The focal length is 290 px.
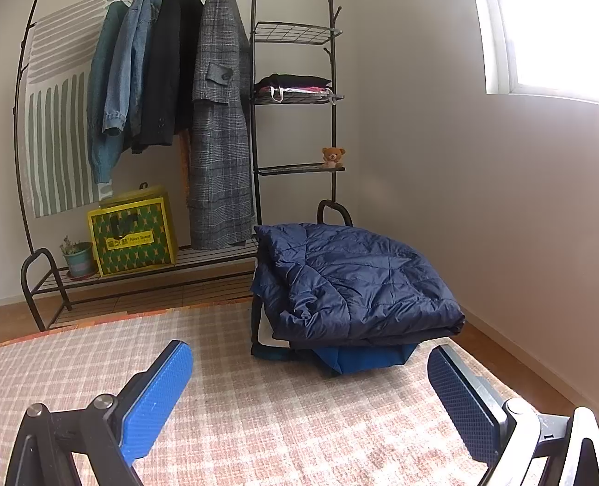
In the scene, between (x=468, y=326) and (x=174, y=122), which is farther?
(x=468, y=326)

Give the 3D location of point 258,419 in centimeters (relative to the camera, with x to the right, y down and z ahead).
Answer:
(-5.7, 23.5, 32.5)

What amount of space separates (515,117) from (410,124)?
0.576 metres

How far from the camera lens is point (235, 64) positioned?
75.5 cm

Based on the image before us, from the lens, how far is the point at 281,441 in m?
0.294

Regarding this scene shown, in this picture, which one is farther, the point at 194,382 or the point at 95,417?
the point at 194,382

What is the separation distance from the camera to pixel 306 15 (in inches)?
48.90

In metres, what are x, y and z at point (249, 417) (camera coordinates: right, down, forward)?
(-0.069, 0.234, 0.328)

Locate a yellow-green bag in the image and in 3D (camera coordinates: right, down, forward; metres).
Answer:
(135, 239), at (-0.613, -0.018, 0.935)

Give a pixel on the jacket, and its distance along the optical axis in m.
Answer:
[352,285], 0.398 m

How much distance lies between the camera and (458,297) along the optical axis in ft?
3.477

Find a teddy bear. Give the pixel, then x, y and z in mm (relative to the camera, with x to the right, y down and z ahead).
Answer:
(333, 156), at (144, -367, 1162)

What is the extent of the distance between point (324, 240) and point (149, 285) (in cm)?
110.7

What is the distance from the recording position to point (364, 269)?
0.443 meters

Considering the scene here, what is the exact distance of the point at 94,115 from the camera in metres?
0.632

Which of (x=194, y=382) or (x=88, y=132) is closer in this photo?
(x=194, y=382)

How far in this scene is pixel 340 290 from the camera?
1.277ft

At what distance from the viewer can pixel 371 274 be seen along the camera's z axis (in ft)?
1.412

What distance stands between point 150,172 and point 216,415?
43.91 inches

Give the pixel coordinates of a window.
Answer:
(583, 22)

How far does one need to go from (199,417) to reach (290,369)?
0.168 m

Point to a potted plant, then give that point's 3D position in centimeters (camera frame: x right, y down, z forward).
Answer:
(77, 258), at (-90.8, 4.9, 89.9)

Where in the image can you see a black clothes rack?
(255, 124)
